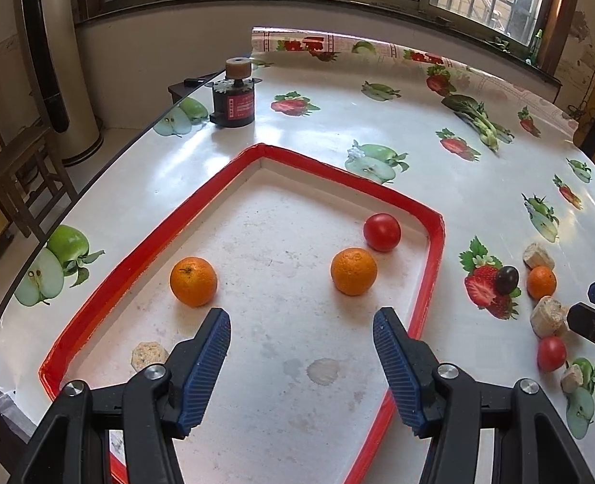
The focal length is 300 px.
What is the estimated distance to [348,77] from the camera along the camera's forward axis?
1.760ft

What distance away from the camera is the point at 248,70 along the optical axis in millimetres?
328

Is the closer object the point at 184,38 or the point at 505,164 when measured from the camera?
the point at 505,164

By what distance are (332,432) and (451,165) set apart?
0.358m

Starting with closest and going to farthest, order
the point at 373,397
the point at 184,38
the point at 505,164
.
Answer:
1. the point at 373,397
2. the point at 505,164
3. the point at 184,38

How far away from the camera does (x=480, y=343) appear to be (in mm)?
204

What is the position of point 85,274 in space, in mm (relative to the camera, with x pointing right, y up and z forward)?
(-188, -30, 213)

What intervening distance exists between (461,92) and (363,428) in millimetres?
680

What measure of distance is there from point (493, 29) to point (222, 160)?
1474 millimetres

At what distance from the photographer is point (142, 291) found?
0.212 metres

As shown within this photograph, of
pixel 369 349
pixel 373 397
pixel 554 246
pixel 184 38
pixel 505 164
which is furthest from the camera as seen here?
pixel 184 38

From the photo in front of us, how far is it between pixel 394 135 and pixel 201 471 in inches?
17.30

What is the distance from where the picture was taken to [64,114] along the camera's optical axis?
1231 millimetres

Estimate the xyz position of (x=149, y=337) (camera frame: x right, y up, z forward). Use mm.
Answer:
(-107, -70, 187)

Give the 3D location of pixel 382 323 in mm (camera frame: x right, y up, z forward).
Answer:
(32, -31, 107)

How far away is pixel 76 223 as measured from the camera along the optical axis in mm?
229

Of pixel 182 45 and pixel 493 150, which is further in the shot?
pixel 182 45

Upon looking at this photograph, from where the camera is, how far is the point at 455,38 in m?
0.945

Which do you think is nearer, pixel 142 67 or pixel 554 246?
pixel 554 246

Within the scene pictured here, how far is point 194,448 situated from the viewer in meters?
0.142

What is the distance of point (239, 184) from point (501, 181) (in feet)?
1.203

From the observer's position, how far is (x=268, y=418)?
16.0 centimetres

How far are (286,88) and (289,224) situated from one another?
0.330 m
